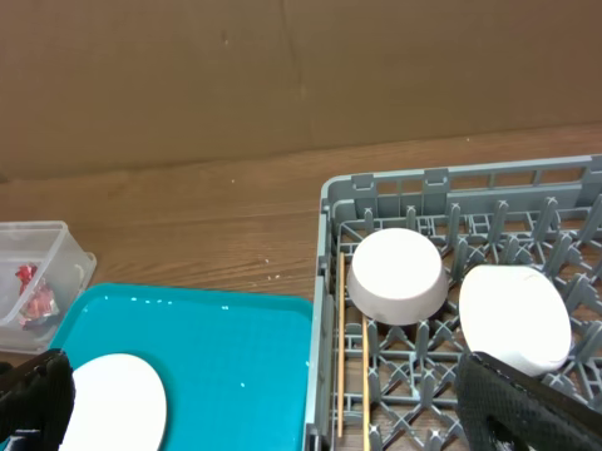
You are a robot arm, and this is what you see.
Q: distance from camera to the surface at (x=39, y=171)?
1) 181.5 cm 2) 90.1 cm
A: 2
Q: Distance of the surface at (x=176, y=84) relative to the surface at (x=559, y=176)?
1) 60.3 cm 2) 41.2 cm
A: 1
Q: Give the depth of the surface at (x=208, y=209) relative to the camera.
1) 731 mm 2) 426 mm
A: 1
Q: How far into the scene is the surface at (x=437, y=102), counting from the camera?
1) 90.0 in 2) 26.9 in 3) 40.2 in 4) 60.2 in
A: 2
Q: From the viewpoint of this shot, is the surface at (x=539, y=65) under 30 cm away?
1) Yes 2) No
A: 2
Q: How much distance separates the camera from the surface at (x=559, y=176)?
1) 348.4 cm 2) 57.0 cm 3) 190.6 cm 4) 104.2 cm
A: 2
